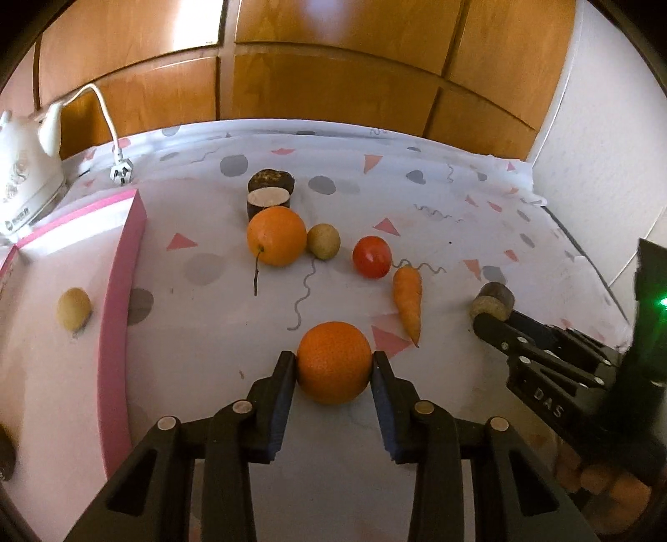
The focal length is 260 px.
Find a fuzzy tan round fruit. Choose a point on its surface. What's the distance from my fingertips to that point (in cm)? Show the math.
Where the fingertips would meet: pixel (330, 356), depth ~ 13.1 cm
Fuzzy tan round fruit: pixel (323, 236), depth ~ 17.9 cm
Ahead = object depth - fingertip depth = 17.9 - 13.1 = 4.8 cm
Right of the fingertips ~ -0.5 cm
Down from the fingertips ~ -7.3 cm
Straight-line distance = sqrt(ahead**2 + right**2 + down**2) = sqrt(4.8**2 + (-0.5)**2 + (-7.3)**2) = 8.8 cm
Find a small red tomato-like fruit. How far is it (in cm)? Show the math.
Location: (371, 254)
Opposite edges: (372, 236), (372, 278)
Size in the image = 278 - 236 = 42 px
Real size ~ 3.0 cm
Depth = focal length * real size / size in the image = 260 * 3.0 / 42 = 18.6 cm
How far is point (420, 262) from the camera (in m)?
0.210
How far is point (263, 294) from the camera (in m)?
0.158
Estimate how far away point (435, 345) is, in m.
0.156
